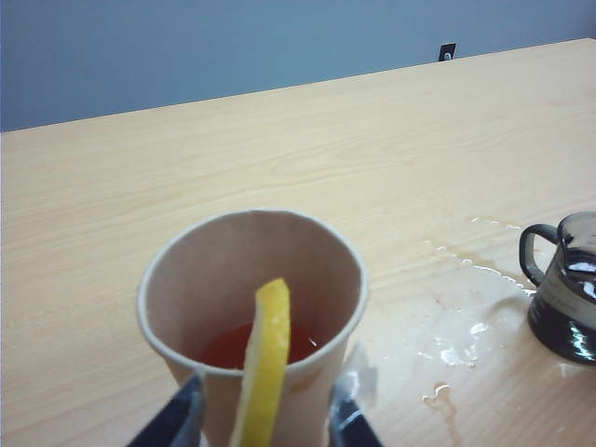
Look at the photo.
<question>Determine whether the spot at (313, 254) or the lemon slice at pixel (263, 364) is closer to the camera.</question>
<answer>The lemon slice at pixel (263, 364).</answer>
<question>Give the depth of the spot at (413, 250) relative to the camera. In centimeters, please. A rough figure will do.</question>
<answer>30 cm.</answer>
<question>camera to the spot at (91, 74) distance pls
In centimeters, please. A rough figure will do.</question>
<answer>119 cm.</answer>
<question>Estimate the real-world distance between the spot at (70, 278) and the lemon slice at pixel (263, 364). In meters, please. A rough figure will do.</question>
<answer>0.23 m.</answer>
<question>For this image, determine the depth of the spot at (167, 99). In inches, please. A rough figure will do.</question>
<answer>53 in.</answer>
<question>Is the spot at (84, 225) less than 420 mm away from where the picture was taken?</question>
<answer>Yes.</answer>
